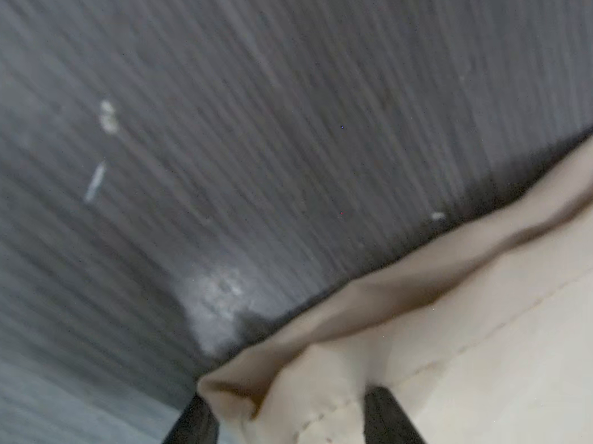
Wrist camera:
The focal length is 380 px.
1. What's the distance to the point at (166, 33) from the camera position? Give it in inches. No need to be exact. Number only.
2
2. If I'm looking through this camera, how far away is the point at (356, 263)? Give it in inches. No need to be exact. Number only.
3
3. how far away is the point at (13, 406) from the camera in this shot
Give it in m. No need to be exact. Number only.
0.08
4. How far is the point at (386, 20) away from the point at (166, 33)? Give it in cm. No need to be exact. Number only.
4
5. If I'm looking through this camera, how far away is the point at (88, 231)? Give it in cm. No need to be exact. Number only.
7
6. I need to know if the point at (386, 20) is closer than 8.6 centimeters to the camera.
Yes.
